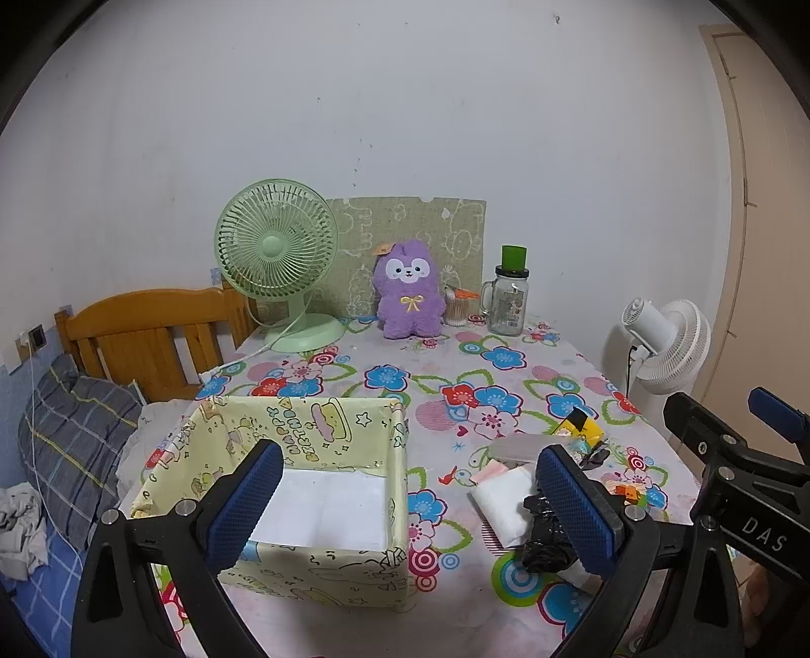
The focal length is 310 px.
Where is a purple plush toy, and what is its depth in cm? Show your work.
Pixel: (408, 290)
Opposite edges: (377, 294), (439, 286)
Apparent span = sqrt((439 - 377)^2 + (294 - 286)^2) = 63 px
True span: about 12.8 cm
Depth = focal length * true span / apparent span = 310 * 12.8 / 63 = 63.0 cm
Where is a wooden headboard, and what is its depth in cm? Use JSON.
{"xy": [147, 329], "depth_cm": 66.8}
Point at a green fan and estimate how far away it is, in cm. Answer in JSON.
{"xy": [279, 263], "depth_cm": 46.5}
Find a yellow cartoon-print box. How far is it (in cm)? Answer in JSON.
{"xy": [308, 505], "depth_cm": 26.3}
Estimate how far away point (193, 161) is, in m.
0.528
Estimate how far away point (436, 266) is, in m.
0.655
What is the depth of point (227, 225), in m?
0.427
